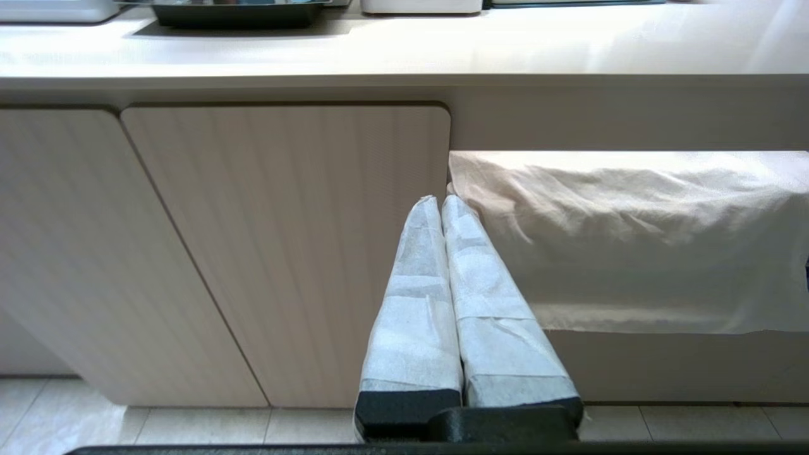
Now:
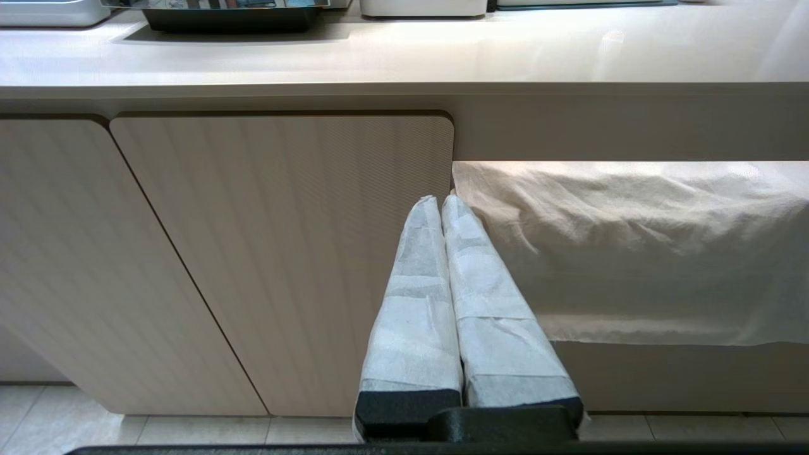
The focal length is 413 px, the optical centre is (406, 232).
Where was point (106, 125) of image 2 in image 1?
[118, 115]
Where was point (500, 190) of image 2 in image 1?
[496, 183]
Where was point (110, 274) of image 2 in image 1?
[117, 263]
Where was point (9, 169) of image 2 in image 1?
[23, 158]
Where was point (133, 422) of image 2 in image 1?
[136, 414]
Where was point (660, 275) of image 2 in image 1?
[652, 265]
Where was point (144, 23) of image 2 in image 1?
[153, 18]
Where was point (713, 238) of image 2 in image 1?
[702, 229]
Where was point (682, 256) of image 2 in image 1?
[673, 247]
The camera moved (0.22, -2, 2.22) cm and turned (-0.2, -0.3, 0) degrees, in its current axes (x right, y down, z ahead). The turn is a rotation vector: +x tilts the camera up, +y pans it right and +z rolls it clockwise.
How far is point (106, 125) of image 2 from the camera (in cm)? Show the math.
In image 1: (118, 115)
Lens distortion: small
Without the rotation = (118, 115) rotated by (0.2, 0.3, 0) degrees = (121, 114)
Parallax in x = 121 - 106 = 15 px
Pixels from centre = 121 - 406 = -285 px
Depth = (focal length · move right - pixels from centre · move ahead) / parallax = (413 · 0.22 - (-285) · 2.22) / 15 = (90.86 - (-632.7)) / 15 = 723.56 / 15 = 48.2 cm
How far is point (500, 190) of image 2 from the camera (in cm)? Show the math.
In image 1: (496, 183)
Lens distortion: small
Without the rotation = (496, 183) rotated by (0.2, 0.3, 0) degrees = (498, 181)
Parallax in y = 181 - 190 = -9 px, too small to triangulate
Depth ≈ 79.9 cm
